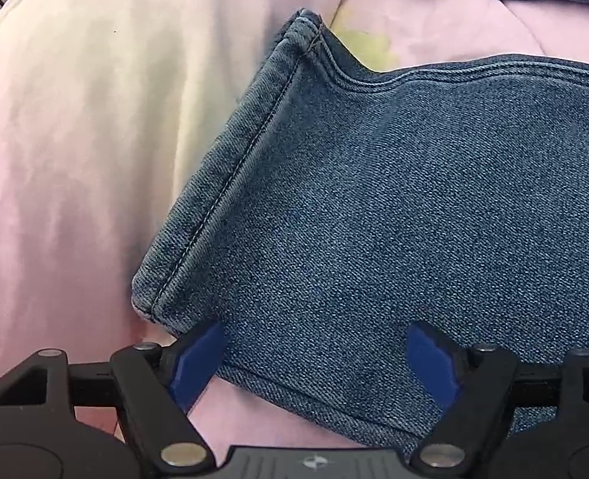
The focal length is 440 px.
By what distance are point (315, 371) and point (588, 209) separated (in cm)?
11.3

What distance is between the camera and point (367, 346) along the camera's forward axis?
0.144 metres

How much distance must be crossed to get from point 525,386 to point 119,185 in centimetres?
15.6

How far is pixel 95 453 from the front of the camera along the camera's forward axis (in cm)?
5.8

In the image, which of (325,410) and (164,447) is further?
(325,410)

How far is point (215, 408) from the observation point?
16.0 cm

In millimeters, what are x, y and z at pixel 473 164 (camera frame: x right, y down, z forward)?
(66, -28, 150)

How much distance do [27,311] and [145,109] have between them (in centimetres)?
9.7

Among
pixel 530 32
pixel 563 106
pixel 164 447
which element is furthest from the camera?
pixel 530 32

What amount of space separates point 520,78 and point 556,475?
16.0 cm

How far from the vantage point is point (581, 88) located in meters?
0.145

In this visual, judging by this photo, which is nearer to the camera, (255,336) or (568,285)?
(568,285)

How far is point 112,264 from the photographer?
166mm

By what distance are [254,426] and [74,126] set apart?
13.8 centimetres

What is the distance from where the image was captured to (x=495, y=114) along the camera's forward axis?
0.156 meters

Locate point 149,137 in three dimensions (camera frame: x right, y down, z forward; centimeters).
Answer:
(-6.0, -4.2, 17.0)

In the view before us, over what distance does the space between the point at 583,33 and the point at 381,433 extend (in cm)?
20.7

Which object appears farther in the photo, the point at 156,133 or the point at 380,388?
the point at 156,133

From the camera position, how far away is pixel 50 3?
0.169 meters

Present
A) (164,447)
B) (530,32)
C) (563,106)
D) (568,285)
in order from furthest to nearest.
1. (530,32)
2. (563,106)
3. (568,285)
4. (164,447)

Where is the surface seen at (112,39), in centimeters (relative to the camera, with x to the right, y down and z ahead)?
(-8.3, -8.9, 16.9)

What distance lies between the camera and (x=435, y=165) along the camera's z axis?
155 mm

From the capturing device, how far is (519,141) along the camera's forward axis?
14.8cm
